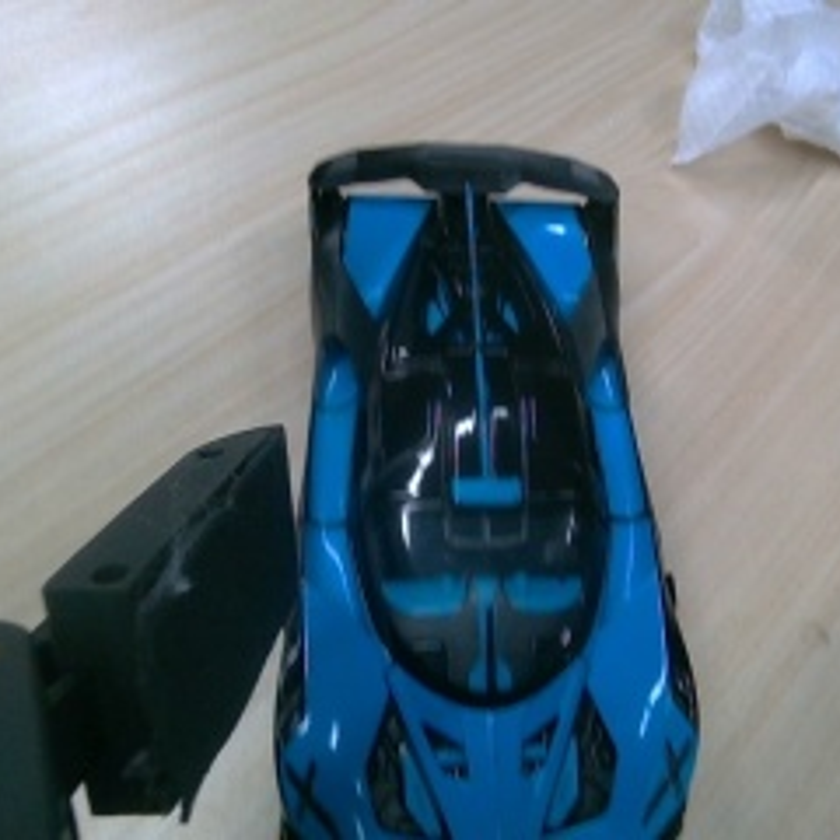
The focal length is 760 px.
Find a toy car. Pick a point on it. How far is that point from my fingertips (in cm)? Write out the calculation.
Where the fingertips would meet: at (569, 471), depth ≈ 11.4 cm
Toy car: at (491, 719), depth ≈ 11.7 cm
Forward = object depth - fingertip depth = 11.7 - 11.4 = 0.3 cm
Right of the fingertips ≈ -1.2 cm
Down from the fingertips ≈ 3.8 cm
Distance = √(forward² + right² + down²) = √(0.3² + (-1.2)² + 3.8²) = 4.0 cm
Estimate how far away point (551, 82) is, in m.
0.245
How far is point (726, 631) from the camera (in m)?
0.154
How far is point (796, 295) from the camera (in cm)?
20.7
